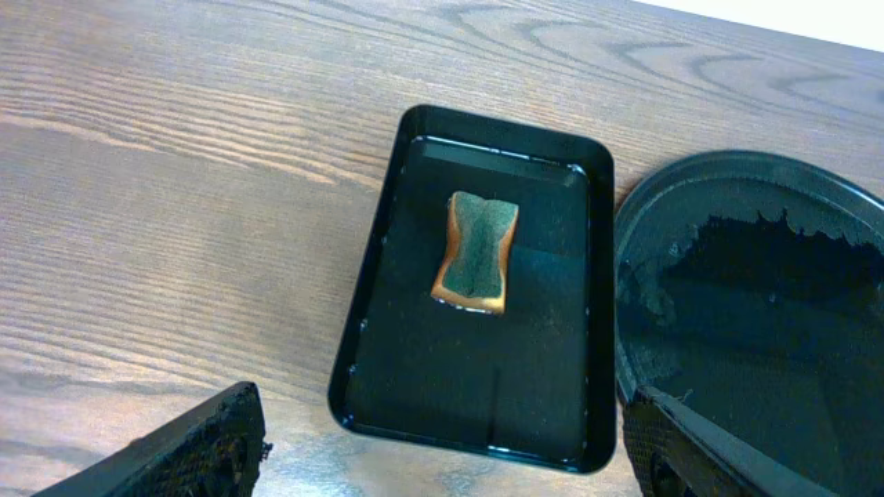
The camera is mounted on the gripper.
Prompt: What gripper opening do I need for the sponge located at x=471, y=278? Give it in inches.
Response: Somewhere near 1.8 inches.

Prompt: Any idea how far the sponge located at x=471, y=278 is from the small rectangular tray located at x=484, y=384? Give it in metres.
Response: Best guess: 0.078 metres.

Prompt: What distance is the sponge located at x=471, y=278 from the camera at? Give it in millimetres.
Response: 332 millimetres.

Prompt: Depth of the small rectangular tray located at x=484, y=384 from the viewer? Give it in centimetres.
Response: That's 32.7 centimetres.

